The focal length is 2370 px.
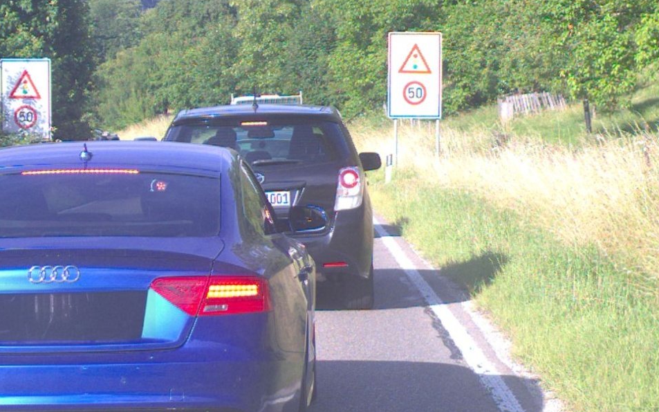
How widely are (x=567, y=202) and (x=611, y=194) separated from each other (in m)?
3.00

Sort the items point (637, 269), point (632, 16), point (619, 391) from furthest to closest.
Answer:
1. point (632, 16)
2. point (637, 269)
3. point (619, 391)

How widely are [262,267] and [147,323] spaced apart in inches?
18.8

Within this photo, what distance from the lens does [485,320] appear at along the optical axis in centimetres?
1768

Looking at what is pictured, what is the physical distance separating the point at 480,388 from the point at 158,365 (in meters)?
4.87

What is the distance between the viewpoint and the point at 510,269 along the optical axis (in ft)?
67.9

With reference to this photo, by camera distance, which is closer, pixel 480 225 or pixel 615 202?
pixel 615 202

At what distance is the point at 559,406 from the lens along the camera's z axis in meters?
12.5

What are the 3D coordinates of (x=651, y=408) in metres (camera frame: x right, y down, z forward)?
(1.57, 0.98, 11.58)

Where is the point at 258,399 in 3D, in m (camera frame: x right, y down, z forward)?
(-0.26, 0.69, 8.56)

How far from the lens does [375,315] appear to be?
59.5 ft

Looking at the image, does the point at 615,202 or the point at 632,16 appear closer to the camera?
the point at 615,202

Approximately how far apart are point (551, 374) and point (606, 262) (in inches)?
205

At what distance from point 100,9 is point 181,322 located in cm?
5767

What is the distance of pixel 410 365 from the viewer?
14446mm

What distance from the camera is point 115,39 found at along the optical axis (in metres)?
65.8

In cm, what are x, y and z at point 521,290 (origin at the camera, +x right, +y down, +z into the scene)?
(153, 67, 1894)

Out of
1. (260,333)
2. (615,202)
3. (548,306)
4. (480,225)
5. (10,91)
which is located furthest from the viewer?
(10,91)

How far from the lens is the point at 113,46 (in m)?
65.8

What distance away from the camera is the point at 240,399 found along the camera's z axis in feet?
27.9

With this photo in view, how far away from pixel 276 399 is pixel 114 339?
62 centimetres

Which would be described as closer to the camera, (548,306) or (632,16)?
(548,306)

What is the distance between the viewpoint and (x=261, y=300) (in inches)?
343
